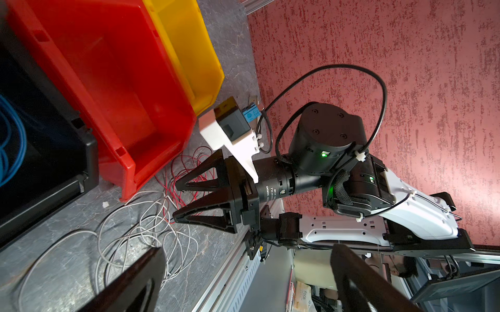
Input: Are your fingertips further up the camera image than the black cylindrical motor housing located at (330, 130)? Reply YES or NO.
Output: NO
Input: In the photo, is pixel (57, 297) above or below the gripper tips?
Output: below
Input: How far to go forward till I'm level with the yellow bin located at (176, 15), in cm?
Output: 30.4
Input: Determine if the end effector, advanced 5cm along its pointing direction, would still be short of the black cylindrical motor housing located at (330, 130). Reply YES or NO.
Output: YES
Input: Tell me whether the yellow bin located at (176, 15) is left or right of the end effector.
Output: left
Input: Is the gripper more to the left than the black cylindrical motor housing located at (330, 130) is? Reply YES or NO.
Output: YES
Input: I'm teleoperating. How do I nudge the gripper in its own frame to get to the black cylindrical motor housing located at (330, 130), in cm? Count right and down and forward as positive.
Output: [9.0, -2.4, 12.0]
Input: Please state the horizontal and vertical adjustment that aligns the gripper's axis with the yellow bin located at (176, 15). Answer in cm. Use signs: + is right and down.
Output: [-12.2, -15.1]
